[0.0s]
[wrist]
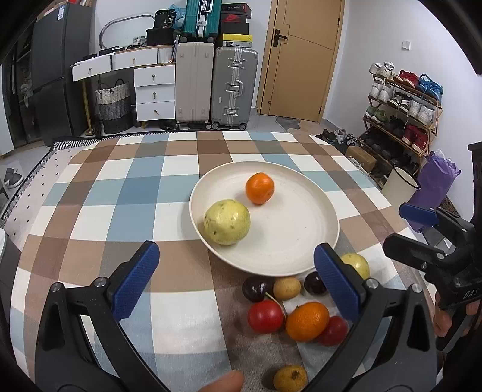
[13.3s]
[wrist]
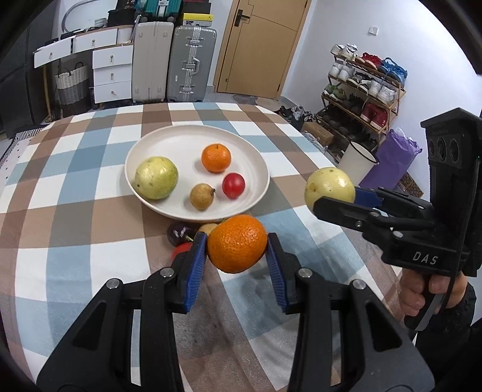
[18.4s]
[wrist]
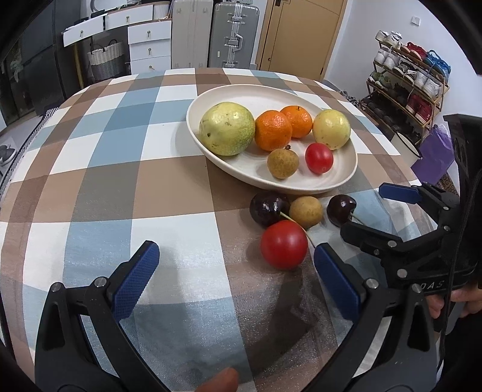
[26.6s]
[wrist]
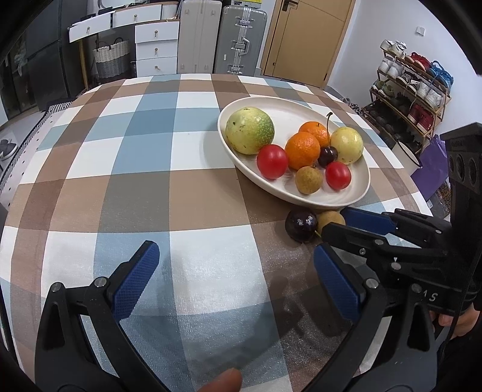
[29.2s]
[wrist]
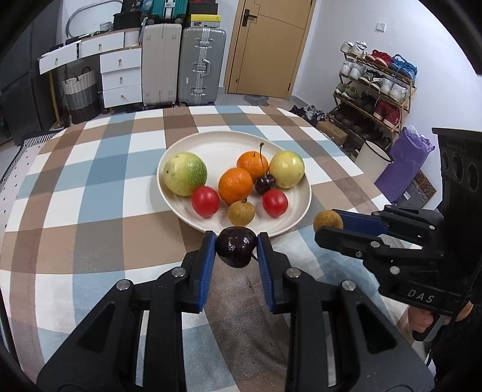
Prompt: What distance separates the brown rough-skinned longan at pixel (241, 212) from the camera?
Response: Its depth is about 19.2cm.

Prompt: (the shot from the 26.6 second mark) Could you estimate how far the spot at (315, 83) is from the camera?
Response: It's about 243.3cm away.

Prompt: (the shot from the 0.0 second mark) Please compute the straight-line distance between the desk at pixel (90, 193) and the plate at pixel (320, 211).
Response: It comes to 38.8cm.

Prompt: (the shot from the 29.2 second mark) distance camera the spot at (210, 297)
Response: 15.3cm from the camera.

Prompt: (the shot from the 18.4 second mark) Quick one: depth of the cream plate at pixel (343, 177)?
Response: Maybe 16.4cm.

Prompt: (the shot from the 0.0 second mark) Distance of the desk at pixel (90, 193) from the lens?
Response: Looks like 25.6cm.

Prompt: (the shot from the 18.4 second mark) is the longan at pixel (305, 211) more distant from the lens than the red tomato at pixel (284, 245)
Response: Yes

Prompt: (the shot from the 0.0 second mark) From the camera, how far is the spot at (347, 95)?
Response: It's about 210.9cm away.

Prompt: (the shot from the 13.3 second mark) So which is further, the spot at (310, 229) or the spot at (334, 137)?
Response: The spot at (334, 137) is further.

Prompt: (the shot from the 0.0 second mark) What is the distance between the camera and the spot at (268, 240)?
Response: It's 22.8cm away.

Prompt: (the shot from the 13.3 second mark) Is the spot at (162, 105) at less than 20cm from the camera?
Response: No

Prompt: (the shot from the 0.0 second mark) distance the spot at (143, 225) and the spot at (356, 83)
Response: Roughly 286.0cm.

